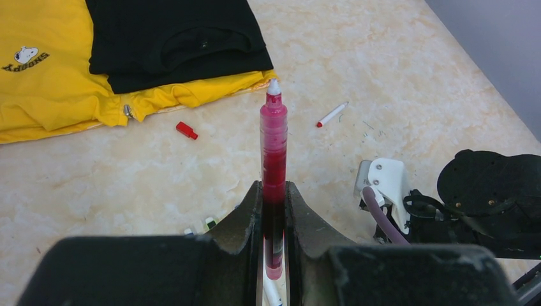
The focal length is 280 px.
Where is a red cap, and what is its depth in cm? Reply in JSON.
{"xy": [183, 127], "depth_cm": 41.5}
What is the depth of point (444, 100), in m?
0.58
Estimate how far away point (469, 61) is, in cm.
65.0
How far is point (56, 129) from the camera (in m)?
0.38
